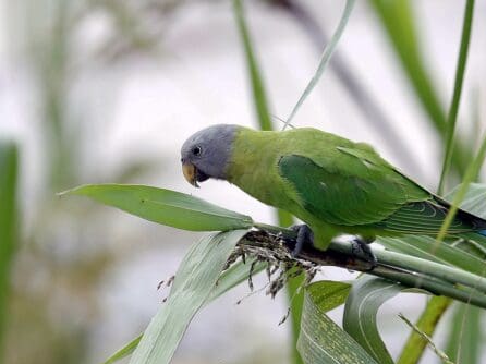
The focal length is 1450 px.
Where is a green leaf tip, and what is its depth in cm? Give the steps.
Location: (163, 207)
Endpoints: (59, 194), (251, 225)
Span in the image = sqrt((251 - 59)^2 + (225 - 194)^2) = 194 px
Actual span: about 10.7 cm
Depth = focal length * actual span / span in the image = 1450 * 10.7 / 194 = 80.0 cm
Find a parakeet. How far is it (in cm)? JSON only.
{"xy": [335, 186], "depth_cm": 100.8}
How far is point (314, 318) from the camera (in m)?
0.79
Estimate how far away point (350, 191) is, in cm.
100.0
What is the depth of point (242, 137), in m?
1.05
